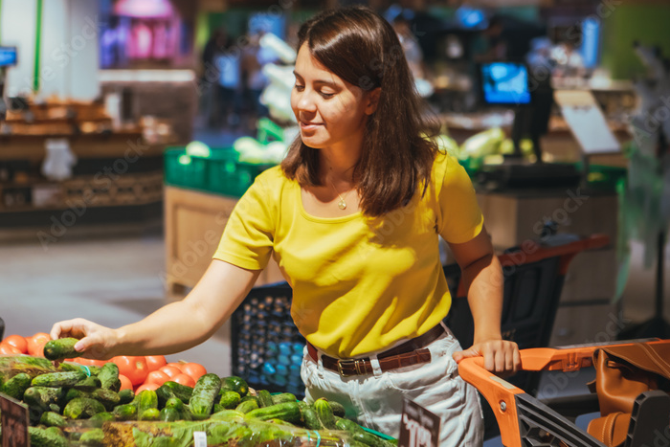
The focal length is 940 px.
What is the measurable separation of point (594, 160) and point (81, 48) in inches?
274

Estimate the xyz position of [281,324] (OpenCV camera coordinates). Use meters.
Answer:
(-0.16, 0.31, 2.84)

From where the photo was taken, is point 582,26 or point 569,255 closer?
point 569,255

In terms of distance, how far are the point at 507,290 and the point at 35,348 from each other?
1401 mm

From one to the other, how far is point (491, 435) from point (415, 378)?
1.27 m

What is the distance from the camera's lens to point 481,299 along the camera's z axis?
6.69 feet

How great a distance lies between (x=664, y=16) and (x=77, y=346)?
14311mm

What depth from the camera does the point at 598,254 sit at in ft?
16.2

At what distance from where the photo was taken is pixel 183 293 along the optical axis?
638cm

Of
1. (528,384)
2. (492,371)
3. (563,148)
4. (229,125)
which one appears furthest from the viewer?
(229,125)

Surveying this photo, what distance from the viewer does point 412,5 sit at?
16687 mm

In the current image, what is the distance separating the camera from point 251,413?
5.79ft

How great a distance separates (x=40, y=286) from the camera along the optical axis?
6.38m

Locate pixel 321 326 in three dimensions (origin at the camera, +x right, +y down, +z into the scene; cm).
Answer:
(-3, 22, 198)

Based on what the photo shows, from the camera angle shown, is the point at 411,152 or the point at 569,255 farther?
the point at 569,255

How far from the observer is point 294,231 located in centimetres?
193

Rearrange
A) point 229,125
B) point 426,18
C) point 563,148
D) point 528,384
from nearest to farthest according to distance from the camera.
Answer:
point 528,384 < point 563,148 < point 426,18 < point 229,125

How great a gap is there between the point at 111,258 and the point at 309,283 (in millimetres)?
5835

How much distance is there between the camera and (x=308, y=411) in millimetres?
1794

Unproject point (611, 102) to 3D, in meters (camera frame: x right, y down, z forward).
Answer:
(4.05, -1.77, 13.94)

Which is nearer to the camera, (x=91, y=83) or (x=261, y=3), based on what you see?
(x=91, y=83)

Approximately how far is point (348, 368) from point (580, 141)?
3.20 meters

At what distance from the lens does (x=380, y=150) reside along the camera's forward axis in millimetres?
1901
